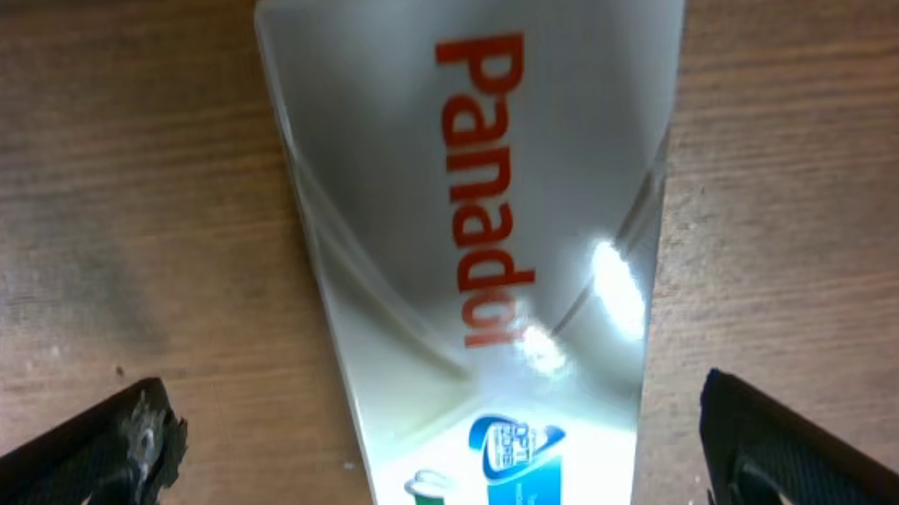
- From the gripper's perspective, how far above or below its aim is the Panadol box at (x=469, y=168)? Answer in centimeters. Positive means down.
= -5
